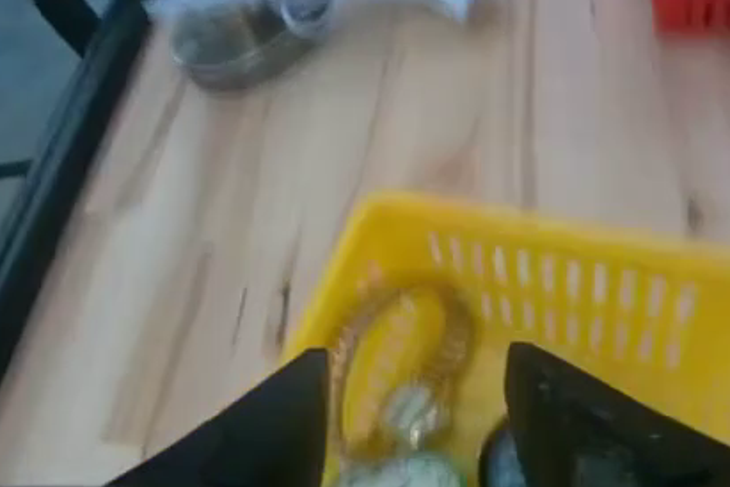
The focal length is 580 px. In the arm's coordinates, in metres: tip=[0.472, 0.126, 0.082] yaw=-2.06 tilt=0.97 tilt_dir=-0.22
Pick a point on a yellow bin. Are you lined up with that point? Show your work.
Yellow bin: at (723, 329)
Where the gripper would land if lowered straight down: (497, 461)
Gap right in the picture: about 0.064 m
Gap up in the picture: about 0.023 m
Picture right, in the arm's axes = (cos(yaw), sin(yaw)) = (cos(-2.06), sin(-2.06)) = (-0.470, -0.883)
Picture up, in the arm's axes = (-sin(yaw), cos(yaw)) = (0.883, -0.470)
Move = gap right * picture right + gap up * picture up = 0.064 * (-0.470, -0.883) + 0.023 * (0.883, -0.470) = (-0.010, -0.067) m
New position = tip + move = (0.472, 0.126) + (-0.010, -0.067) = (0.462, 0.059) m
Distance to move = sqrt((-0.010)^2 + (-0.067)^2) = 0.068 m
Lined up (within 0.02 m)? 0.068 >= 0.02, so no
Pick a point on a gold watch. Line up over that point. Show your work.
Gold watch: at (404, 347)
Where the gripper would land if lowered straight down: (497, 461)
Gap right in the picture: about -0.027 m
Gap up in the picture: about 0.040 m
Picture right, in the arm's axes = (cos(yaw), sin(yaw)) = (cos(-2.06), sin(-2.06)) = (-0.470, -0.883)
Picture up, in the arm's axes = (-sin(yaw), cos(yaw)) = (0.883, -0.470)
Move = gap right * picture right + gap up * picture up = -0.027 * (-0.470, -0.883) + 0.040 * (0.883, -0.470) = (0.048, 0.005) m
New position = tip + move = (0.472, 0.126) + (0.048, 0.005) = (0.520, 0.131) m
Distance to move = sqrt(0.048^2 + 0.005^2) = 0.048 m
Lined up before the move (within 0.02 m)? 0.048 >= 0.02, so no
